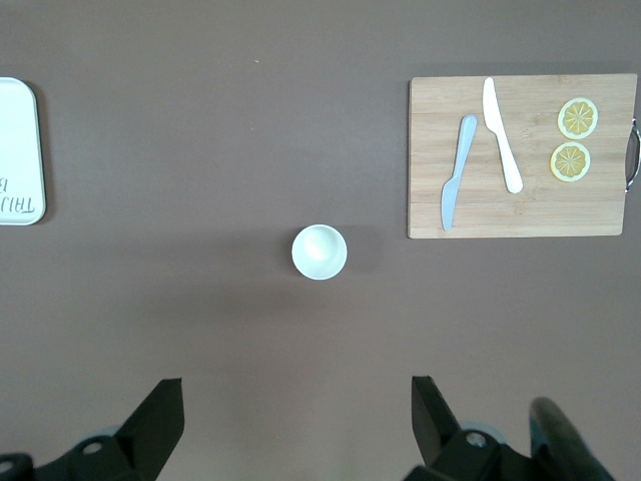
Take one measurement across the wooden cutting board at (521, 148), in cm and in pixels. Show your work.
Physical span: about 24.2 cm
Edges: (521, 76), (523, 236)
Span in the image = sqrt((523 - 521)^2 + (236 - 76)^2) = 160 px
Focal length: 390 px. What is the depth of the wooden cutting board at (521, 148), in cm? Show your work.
Depth = focal length * physical span / span in the image = 390 * 24.2 / 160 = 59.0 cm
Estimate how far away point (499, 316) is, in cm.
63.3
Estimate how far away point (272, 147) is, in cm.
59.7
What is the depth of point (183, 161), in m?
0.599
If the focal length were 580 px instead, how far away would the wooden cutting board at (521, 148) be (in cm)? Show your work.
Depth = focal length * physical span / span in the image = 580 * 24.2 / 160 = 87.7 cm
